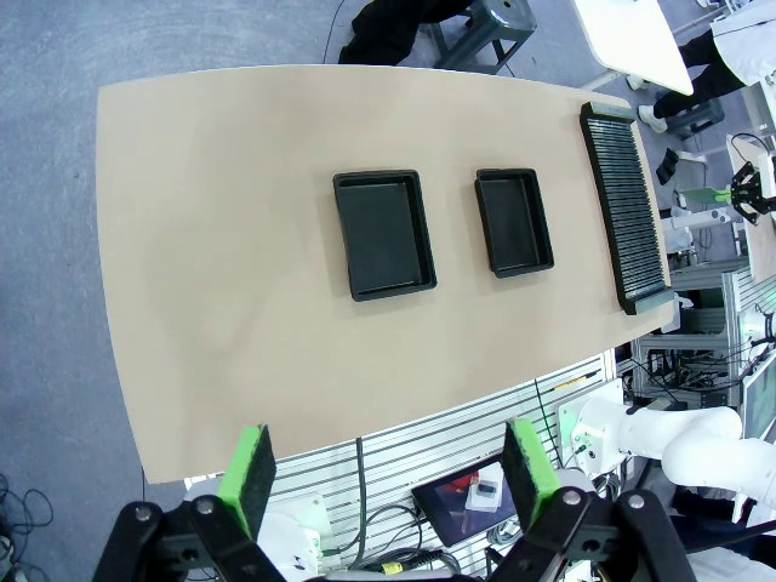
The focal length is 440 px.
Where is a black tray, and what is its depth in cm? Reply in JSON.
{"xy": [378, 203], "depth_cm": 67.1}
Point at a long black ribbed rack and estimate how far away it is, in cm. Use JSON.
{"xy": [628, 218], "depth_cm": 88.2}
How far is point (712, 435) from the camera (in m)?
0.64
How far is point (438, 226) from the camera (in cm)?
71.2
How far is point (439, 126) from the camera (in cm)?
72.3
